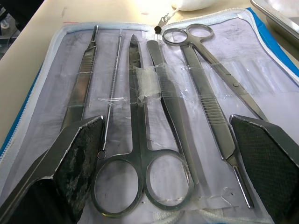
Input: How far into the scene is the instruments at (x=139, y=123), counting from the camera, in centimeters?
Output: 10.3 centimeters
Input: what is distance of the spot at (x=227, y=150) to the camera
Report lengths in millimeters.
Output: 91 millimeters
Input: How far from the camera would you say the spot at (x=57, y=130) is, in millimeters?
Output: 101 millimeters
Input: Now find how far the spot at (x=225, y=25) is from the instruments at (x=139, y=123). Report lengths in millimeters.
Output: 127 millimeters
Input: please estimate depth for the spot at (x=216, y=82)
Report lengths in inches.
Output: 4.8 inches
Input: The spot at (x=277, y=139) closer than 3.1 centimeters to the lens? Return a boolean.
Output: false
